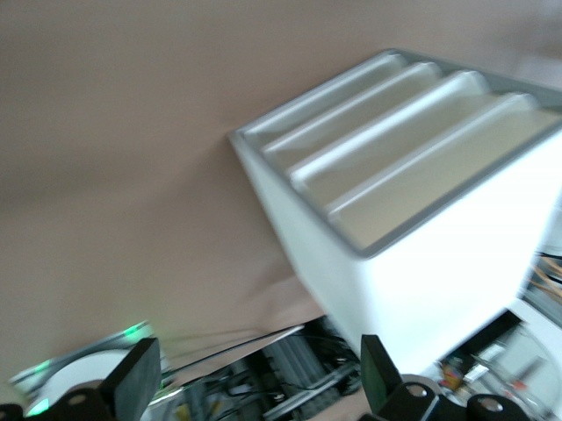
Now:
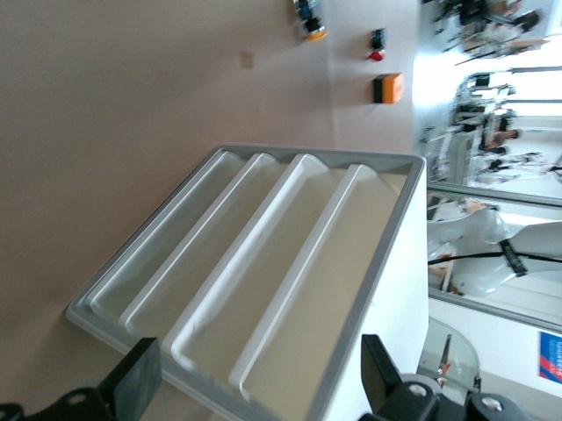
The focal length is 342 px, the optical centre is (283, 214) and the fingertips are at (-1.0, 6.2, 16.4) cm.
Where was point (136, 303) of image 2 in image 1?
[278, 142]
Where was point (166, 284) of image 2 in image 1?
[304, 136]
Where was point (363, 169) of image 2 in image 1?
[526, 98]
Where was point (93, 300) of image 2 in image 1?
[247, 131]
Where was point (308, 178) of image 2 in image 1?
[459, 96]
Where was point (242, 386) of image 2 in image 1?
[336, 212]
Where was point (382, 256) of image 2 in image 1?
[494, 168]
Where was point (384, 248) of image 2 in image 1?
[501, 162]
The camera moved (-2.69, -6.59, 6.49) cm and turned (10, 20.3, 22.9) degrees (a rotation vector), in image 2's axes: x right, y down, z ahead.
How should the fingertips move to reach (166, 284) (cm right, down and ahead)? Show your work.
Match in image 1: (304, 136)
Lens distortion: small
Corrected for the turn = (304, 136) rotated by (-10, -20.3, -22.9) degrees = (162, 216)
Parallax in y = 216 - 284 = -68 px
Pixels from centre = 216 - 214 = 2 px
Depth = (focal length · move down - pixels from centre · move ahead) / parallax = (342 · (-6.59) - 2 · 6.49) / (-68) = (-2253.78 - 12.98) / (-68) = -2266.76 / (-68) = 33.3 cm
Right of the camera ≈ -11.5 cm
Down from the camera ≈ 6.9 cm
Offset = (right, down, depth) - fingertips = (-11.5, 6.9, 33.3) - (-1.0, 6.2, 16.4) = (-10.5, 0.7, 16.9) cm
Would the fingertips close on that exact spot? no
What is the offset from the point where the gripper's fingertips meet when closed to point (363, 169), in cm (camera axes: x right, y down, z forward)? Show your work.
Match in image 1: (526, 98)
Lens distortion: small
Corrected for the turn = (526, 98) rotated by (-10, -20.3, -22.9) degrees = (331, 124)
Parallax in y = 124 - 169 = -45 px
Pixels from centre = 124 - 214 = -90 px
Depth = (focal length · move down - pixels from centre · move ahead) / parallax = (342 · (-6.59) - (-90) · 6.49) / (-45) = (-2253.78 - (-584.1)) / (-45) = -1669.68 / (-45) = 37.1 cm
Right of the camera = (x - centre x) · depth / focal length = (363 - 283) · 37.1 / 342 = 8.7 cm
Down from the camera = (y - centre y) · depth / focal length = (169 - 214) · 37.1 / 342 = -4.9 cm
Offset = (right, down, depth) - fingertips = (8.7, -4.9, 37.1) - (-1.0, 6.2, 16.4) = (9.7, -11.1, 20.7) cm
Would the fingertips close on that exact spot? no
